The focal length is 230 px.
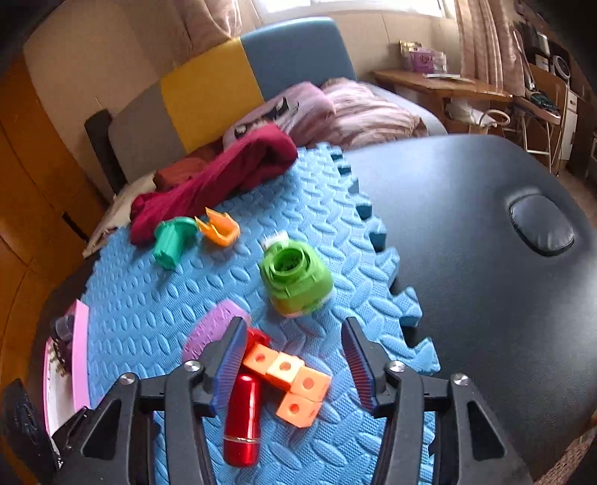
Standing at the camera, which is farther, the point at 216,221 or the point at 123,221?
the point at 123,221

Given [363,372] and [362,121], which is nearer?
[363,372]

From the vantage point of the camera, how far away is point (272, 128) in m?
0.296

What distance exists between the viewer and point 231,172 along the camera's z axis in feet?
0.957

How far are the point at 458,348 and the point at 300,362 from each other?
12.1 cm

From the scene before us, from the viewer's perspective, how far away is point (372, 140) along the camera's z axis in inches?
15.10

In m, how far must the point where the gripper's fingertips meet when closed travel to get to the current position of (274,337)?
0.063

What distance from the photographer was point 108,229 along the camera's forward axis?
0.525 metres

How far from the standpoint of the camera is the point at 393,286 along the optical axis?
18.2cm

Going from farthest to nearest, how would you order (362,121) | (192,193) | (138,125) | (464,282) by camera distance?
(138,125), (362,121), (192,193), (464,282)

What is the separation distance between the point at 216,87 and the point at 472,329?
3.231ft

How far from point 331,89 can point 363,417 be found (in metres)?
0.790

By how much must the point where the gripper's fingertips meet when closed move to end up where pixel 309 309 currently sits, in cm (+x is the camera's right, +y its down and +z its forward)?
(1.1, 0.0, 3.8)

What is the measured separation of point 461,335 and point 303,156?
345 mm

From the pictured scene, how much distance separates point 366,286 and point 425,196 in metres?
0.150

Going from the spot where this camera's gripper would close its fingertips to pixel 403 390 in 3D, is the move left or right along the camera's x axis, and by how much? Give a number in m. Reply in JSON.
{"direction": "right", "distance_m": 0.036}

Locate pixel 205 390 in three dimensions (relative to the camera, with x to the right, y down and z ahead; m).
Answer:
(-0.030, 0.045, 0.066)

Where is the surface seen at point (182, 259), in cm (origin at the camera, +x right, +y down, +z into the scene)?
(-14.8, -0.1, 28.1)

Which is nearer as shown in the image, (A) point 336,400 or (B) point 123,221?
(A) point 336,400

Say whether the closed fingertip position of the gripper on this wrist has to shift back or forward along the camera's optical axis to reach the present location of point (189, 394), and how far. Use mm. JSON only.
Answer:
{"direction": "back", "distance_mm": 69}

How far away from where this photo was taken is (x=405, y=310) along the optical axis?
164 mm

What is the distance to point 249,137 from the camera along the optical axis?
28.9cm

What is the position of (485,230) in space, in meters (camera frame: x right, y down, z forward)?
(0.214, -0.033, 0.187)

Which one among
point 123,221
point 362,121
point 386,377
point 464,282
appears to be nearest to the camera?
point 386,377

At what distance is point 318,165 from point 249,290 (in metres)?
0.222

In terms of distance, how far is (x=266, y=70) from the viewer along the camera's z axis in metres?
0.629

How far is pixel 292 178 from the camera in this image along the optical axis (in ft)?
1.055
